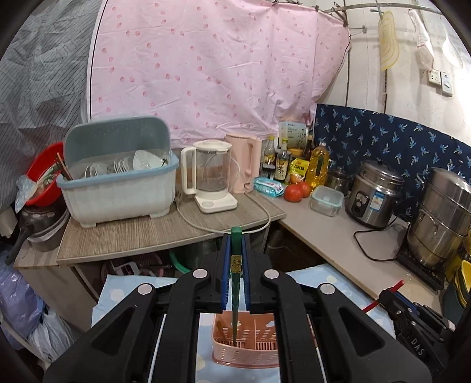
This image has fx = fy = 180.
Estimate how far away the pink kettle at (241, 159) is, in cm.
76.4
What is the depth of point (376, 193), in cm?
57.4
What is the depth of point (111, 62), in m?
0.437
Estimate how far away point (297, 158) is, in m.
0.983
